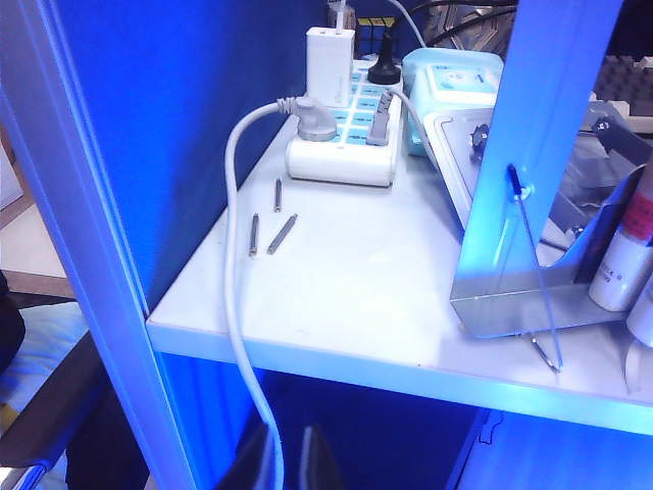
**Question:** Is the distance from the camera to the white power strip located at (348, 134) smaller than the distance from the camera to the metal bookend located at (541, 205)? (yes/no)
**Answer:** No

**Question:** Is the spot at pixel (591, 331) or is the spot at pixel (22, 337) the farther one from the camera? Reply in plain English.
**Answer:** I think the spot at pixel (22, 337).

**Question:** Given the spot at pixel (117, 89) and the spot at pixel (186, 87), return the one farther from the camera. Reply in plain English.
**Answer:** The spot at pixel (186, 87).

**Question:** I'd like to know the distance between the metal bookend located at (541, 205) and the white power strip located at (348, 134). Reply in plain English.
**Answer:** Around 217 mm, point to point.

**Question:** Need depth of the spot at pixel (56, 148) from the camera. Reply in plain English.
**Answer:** Somewhere near 220 mm.

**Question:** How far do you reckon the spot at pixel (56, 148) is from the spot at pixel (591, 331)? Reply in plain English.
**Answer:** Best guess: 306 mm.

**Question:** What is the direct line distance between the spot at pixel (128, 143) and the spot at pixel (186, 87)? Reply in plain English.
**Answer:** Roughly 72 mm.

